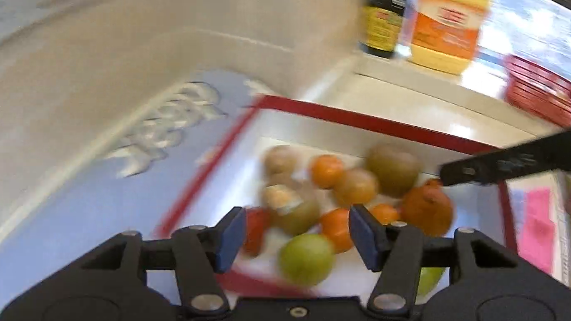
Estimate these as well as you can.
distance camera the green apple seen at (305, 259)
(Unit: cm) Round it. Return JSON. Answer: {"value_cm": 24}
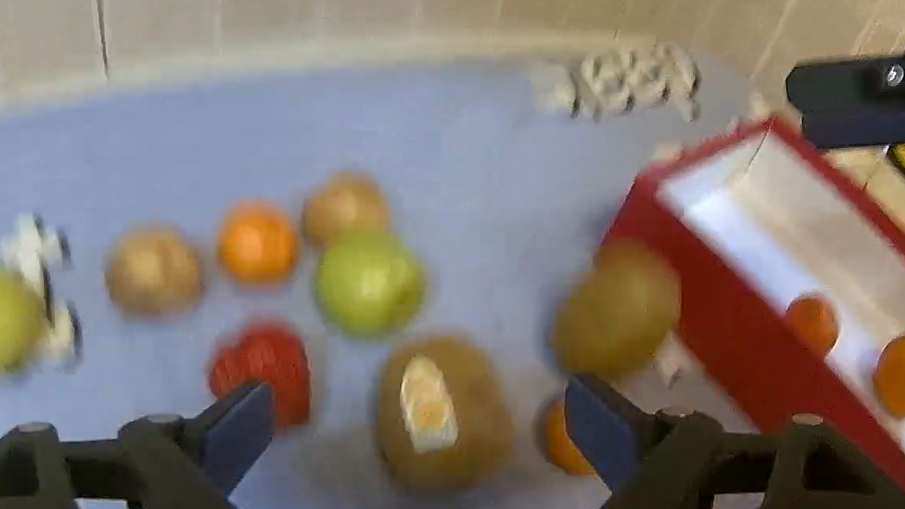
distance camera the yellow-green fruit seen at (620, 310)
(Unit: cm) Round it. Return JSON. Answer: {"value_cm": 24}
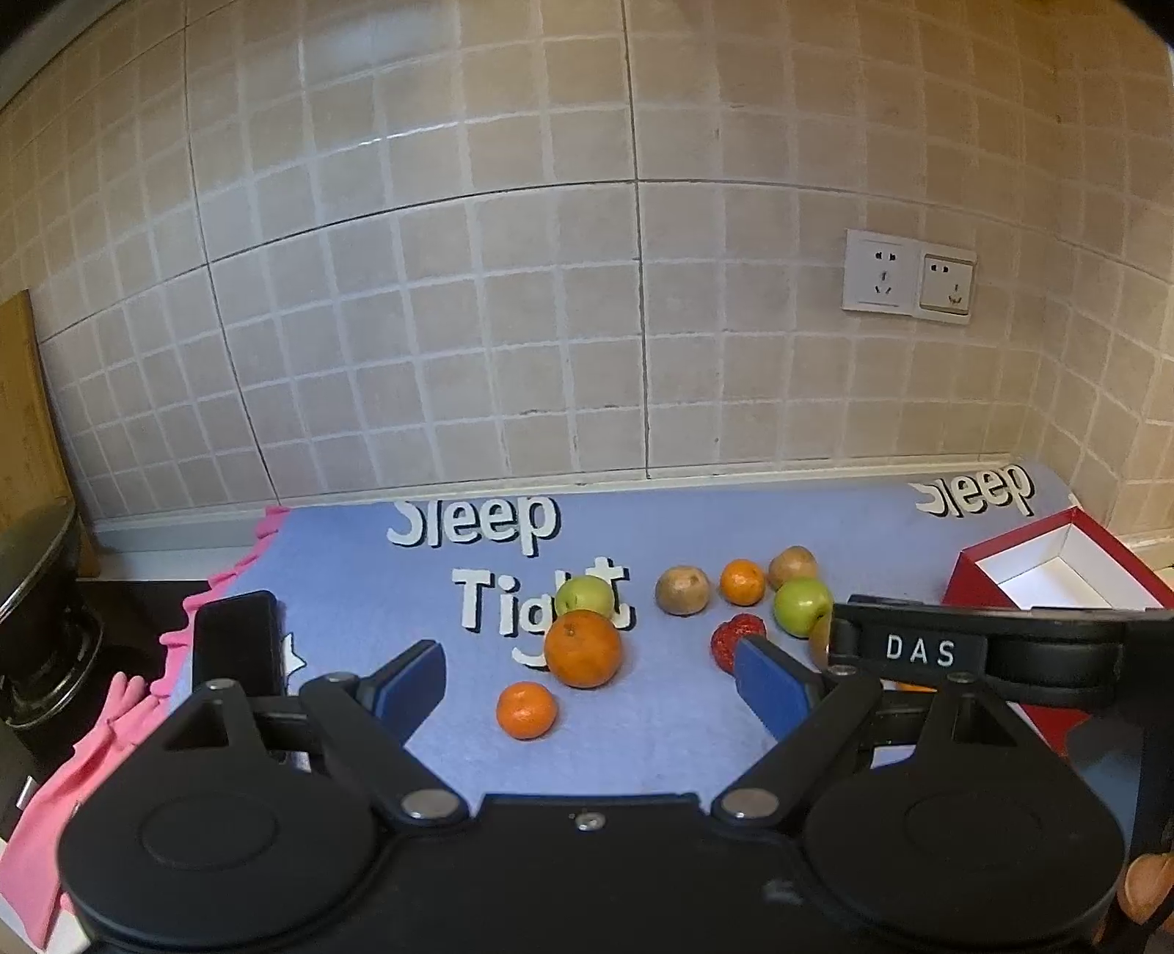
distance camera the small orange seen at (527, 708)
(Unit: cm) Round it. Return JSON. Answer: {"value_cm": 35}
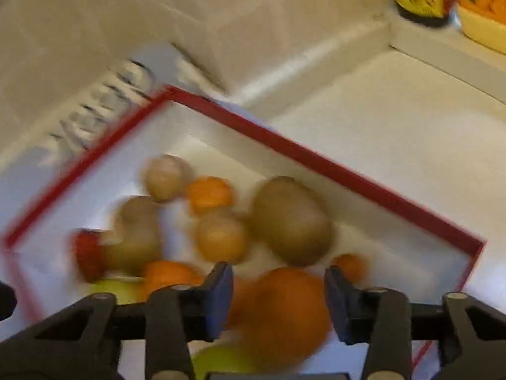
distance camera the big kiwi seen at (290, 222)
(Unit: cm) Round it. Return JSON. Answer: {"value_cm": 24}
